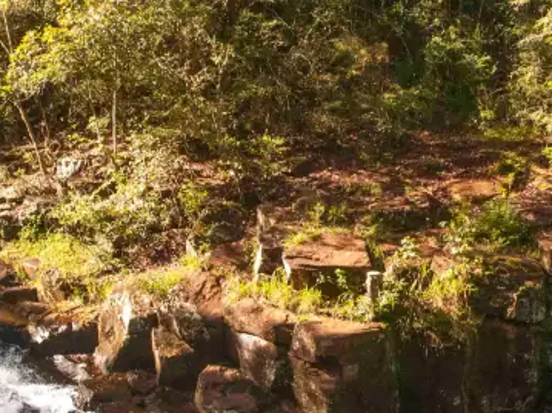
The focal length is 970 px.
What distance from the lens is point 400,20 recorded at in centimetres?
1968

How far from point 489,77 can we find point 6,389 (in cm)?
1066

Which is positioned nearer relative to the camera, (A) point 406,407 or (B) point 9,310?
(A) point 406,407

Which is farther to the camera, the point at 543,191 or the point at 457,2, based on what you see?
the point at 457,2

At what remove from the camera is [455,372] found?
12.7 metres

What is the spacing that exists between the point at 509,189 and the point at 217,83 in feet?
16.8

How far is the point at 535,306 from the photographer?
42.4 ft

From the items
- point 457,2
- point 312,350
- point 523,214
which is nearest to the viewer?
point 312,350

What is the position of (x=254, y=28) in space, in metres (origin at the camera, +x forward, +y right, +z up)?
(16.65, -0.34, 2.96)

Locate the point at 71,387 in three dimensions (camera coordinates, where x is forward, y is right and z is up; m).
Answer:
(13.38, -2.80, -2.50)

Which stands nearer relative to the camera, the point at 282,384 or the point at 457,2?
the point at 282,384

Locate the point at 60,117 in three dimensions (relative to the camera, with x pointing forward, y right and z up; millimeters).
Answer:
(19301, -4125, 1686)

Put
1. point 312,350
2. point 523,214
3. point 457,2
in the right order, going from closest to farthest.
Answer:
point 312,350 → point 523,214 → point 457,2

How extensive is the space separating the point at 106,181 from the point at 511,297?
7.37 meters

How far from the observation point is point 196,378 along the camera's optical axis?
12971 mm

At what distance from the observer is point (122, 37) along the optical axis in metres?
15.4

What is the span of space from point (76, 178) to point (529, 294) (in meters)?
8.38

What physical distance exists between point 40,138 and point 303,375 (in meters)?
8.93

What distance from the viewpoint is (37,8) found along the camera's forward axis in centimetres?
1676

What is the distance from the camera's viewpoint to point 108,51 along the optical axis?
614 inches

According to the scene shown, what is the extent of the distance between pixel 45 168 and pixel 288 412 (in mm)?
7779

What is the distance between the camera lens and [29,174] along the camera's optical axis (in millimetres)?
17846

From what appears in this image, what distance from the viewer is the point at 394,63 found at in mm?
19598
